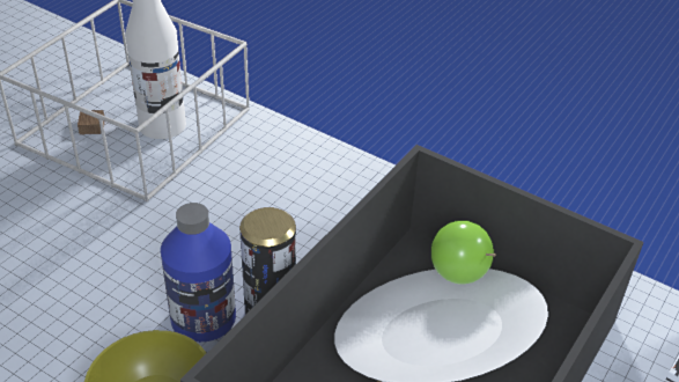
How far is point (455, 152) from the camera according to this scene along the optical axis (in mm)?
2664

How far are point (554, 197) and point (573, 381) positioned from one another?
1773 mm

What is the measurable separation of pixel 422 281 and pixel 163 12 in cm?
44.4

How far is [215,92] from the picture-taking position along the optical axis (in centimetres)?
120.8

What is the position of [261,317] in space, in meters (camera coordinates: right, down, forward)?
(-0.068, 0.112, 0.786)

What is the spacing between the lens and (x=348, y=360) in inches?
31.88

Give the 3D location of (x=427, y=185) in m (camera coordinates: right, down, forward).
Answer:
(0.097, -0.006, 0.976)

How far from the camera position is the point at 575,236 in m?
0.89

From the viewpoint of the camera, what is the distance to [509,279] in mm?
887

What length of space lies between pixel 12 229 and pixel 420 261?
46.1 centimetres

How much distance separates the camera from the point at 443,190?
0.96 m

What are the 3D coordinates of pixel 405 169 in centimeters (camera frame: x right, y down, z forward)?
(7.0, -2.3, 94.1)

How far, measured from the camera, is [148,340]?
0.86m

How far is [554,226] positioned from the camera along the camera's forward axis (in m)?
0.90

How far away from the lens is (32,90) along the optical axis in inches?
40.85
